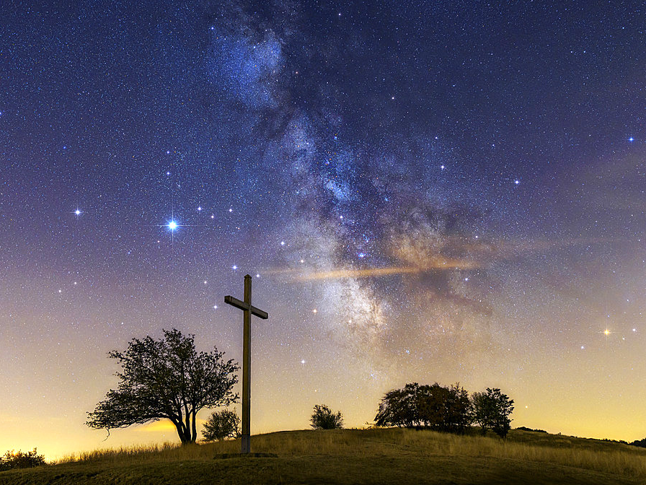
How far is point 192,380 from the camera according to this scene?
2827 cm

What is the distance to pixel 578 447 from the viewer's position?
37889mm

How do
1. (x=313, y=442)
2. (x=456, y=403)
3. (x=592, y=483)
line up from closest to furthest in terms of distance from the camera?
(x=592, y=483) → (x=313, y=442) → (x=456, y=403)

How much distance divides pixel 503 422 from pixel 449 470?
91.4 feet

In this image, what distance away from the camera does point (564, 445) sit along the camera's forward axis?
3918 cm

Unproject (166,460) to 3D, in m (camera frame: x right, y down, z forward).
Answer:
(-5.20, 7.26, 17.80)

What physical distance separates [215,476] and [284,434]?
16.9 m

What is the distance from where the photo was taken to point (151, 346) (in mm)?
28901

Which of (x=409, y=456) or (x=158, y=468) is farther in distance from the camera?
(x=409, y=456)

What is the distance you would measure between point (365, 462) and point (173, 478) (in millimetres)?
5736

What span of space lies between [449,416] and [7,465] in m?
28.7

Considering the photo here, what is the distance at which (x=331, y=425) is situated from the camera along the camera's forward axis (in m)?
42.8

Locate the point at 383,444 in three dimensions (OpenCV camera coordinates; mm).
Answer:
(2930, 9837, 25948)

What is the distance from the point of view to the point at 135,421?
28279 millimetres

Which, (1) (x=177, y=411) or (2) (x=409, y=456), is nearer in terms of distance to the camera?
(2) (x=409, y=456)

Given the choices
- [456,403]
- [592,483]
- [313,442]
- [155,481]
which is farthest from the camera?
[456,403]

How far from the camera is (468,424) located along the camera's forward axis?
40643 millimetres

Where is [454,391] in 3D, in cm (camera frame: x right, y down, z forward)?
(1037, 1179, 4197)

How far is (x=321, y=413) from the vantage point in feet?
146

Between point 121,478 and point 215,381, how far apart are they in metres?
14.3

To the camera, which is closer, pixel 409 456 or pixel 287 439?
pixel 409 456

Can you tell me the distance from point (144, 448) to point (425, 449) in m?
12.4

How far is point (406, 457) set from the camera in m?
18.2
